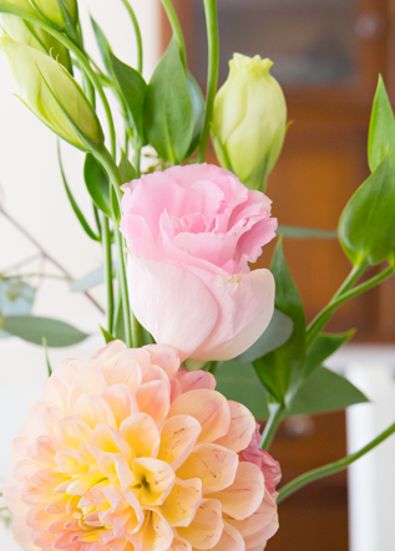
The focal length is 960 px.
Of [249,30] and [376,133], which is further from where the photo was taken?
[249,30]

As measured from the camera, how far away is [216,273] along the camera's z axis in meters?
0.29

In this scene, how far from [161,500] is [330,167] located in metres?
2.05

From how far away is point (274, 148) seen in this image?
0.37 metres

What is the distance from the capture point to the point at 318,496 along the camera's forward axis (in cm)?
202

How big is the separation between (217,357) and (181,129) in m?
0.09

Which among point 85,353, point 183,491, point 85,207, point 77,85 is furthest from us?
point 85,207

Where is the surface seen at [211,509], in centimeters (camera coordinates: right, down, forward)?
(0, 7, 29)

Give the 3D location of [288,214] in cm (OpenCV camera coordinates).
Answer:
(22, -14, 231)

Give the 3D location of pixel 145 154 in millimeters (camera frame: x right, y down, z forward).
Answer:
(-20, -46, 375)

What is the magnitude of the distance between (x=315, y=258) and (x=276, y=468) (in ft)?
6.63

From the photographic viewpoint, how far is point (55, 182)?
2565mm

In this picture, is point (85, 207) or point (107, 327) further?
point (85, 207)

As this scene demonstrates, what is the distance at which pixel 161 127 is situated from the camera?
14.2 inches

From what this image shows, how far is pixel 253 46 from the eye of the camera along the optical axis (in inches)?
96.0

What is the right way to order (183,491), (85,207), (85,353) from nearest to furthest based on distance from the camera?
(183,491), (85,353), (85,207)

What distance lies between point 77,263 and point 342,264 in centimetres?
75

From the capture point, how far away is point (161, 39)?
2.39 metres

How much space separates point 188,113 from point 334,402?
0.13m

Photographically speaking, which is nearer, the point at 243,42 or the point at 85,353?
the point at 85,353

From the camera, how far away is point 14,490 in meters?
0.31

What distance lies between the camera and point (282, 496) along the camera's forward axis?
359mm

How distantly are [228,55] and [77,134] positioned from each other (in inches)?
75.2
